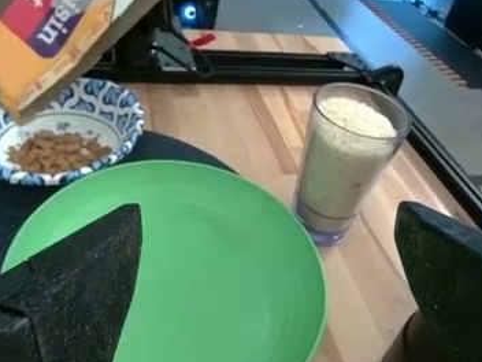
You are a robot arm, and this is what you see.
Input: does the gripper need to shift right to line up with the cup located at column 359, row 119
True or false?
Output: true
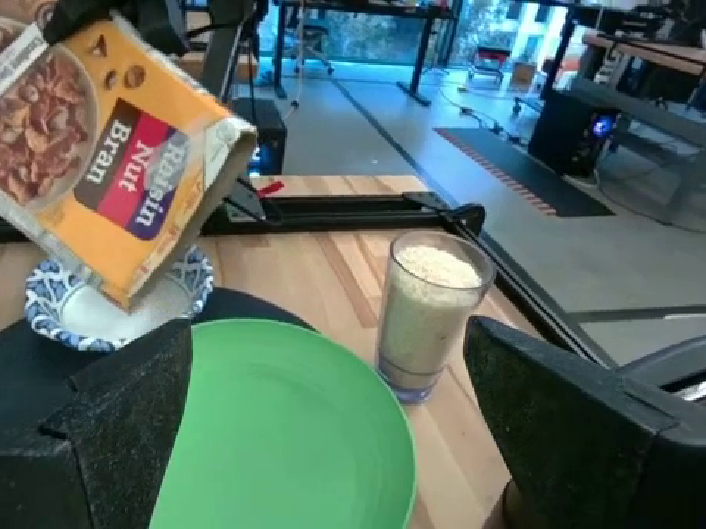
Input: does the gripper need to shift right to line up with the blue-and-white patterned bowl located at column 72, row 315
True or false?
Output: false
